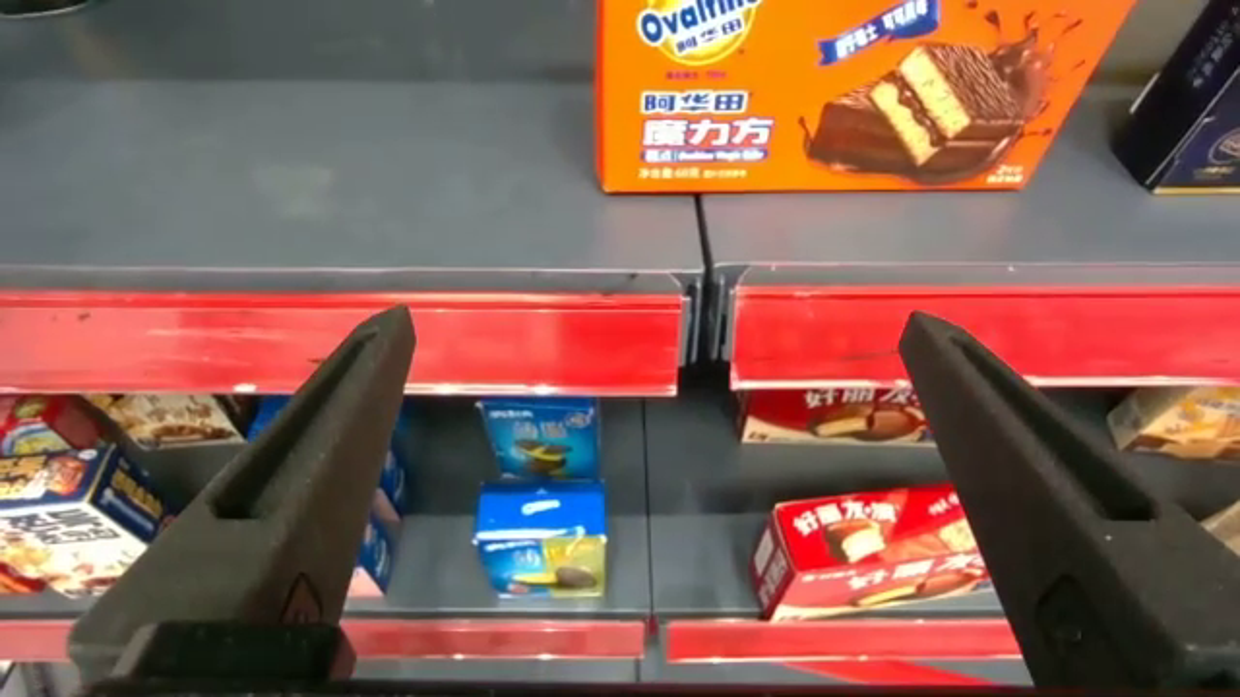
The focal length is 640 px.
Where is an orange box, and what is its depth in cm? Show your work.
Location: (853, 88)
Edges: (595, 96), (1078, 96)
Size in pixels = 1078 - 595 = 483 px
True size ≈ 17.3 cm
Depth = focal length · true size / size in pixels = 640 · 17.3 / 483 = 22.9 cm
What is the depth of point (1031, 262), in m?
0.23
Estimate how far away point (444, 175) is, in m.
0.27
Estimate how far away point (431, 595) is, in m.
0.58
